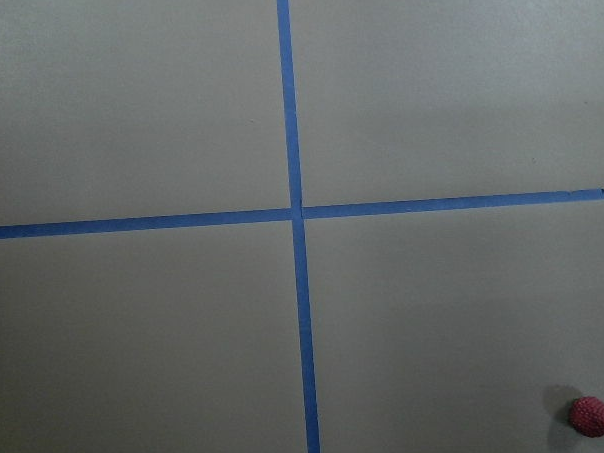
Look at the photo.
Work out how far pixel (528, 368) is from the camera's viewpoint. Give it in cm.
38.4 cm

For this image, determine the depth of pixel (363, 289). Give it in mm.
380 mm

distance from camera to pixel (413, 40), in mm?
393 mm

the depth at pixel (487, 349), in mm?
383 mm

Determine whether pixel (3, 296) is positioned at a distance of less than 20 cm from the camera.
nope

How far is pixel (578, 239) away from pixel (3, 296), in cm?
47.1 cm

